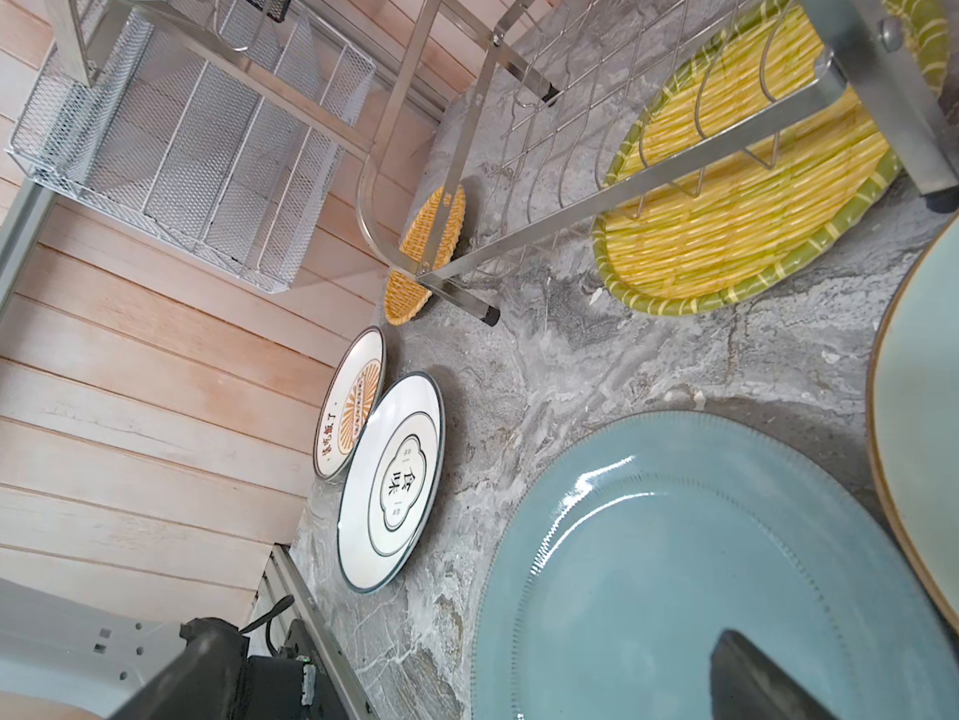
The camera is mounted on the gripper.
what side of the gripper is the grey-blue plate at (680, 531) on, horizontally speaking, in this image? right
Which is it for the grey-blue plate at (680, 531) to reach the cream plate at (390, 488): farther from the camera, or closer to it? farther
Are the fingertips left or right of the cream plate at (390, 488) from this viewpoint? right
